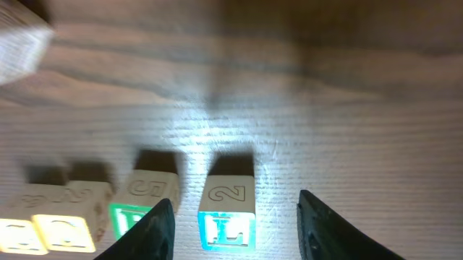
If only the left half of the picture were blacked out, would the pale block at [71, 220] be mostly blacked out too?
Yes.
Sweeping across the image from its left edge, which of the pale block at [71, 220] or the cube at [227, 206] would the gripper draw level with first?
The pale block.
